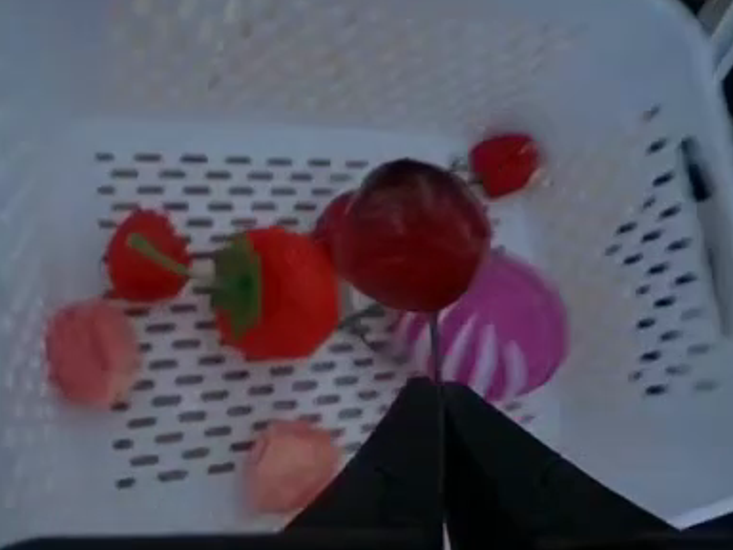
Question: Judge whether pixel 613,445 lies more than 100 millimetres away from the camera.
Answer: yes

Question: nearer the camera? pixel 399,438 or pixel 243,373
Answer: pixel 399,438

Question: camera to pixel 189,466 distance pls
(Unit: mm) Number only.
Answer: 185

